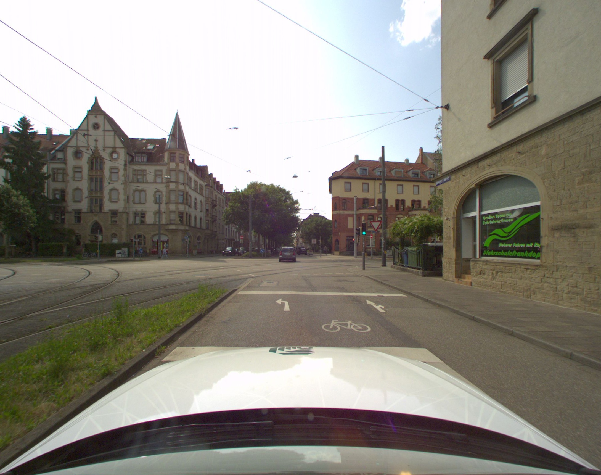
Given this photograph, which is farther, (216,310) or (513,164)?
(513,164)

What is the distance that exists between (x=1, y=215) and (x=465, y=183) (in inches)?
1646

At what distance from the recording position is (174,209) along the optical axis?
44450mm

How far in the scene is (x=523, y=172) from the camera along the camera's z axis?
8.00m

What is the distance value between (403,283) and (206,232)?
52906 millimetres

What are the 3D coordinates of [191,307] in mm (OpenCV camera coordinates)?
(-2483, 1562, 5861)

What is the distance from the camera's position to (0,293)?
8308mm

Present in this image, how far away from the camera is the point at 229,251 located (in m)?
51.6

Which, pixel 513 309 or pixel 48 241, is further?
pixel 48 241

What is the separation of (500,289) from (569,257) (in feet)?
7.68

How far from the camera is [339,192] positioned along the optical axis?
5043 cm

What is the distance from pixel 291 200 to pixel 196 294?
6081cm

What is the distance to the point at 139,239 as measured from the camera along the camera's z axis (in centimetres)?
4412

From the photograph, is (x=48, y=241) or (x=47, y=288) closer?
(x=47, y=288)

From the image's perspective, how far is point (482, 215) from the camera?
1007cm

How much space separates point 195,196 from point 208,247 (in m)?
13.5

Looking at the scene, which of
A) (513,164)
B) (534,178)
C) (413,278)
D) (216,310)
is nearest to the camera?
(216,310)

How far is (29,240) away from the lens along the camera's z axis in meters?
39.1

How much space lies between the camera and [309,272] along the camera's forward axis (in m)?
15.8

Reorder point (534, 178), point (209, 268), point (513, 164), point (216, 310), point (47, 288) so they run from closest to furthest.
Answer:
point (216, 310) → point (534, 178) → point (513, 164) → point (47, 288) → point (209, 268)

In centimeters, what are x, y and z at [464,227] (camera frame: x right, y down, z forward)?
(655, -37, 1115)

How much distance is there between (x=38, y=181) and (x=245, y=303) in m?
48.8

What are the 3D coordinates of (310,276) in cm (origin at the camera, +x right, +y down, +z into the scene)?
(49, 201, 1387)
